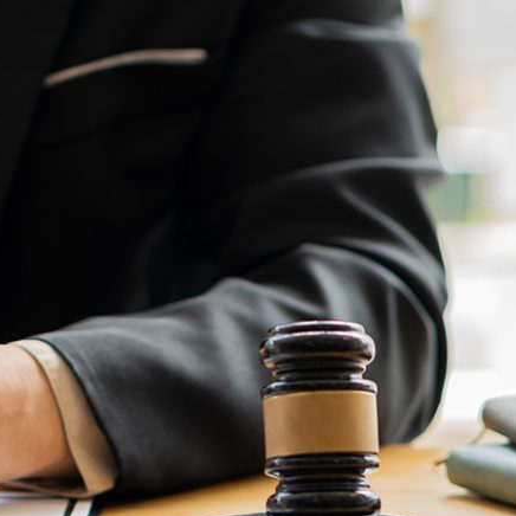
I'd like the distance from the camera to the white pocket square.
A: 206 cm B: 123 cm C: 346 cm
B
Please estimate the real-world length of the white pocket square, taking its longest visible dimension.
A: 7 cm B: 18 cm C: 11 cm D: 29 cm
C
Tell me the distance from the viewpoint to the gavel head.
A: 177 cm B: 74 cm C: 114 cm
B
